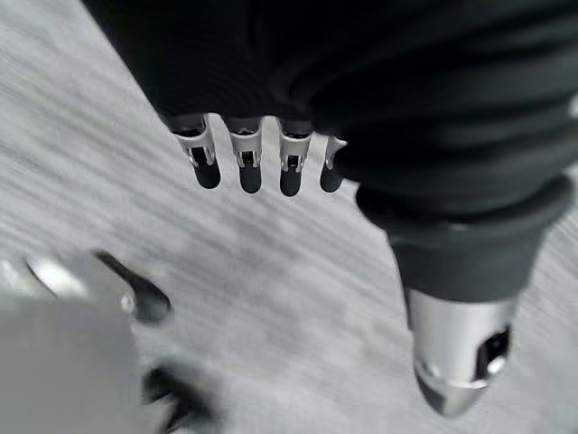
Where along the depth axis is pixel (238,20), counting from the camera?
0.061 metres
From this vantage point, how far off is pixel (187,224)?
0.575 metres
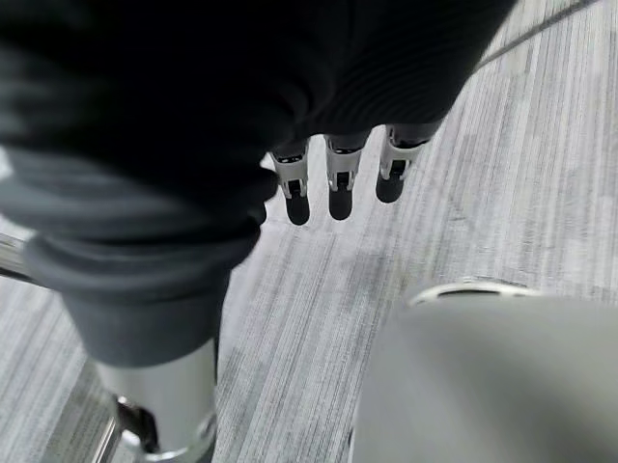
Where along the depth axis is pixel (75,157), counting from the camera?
0.061 metres
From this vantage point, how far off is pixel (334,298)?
0.538 metres
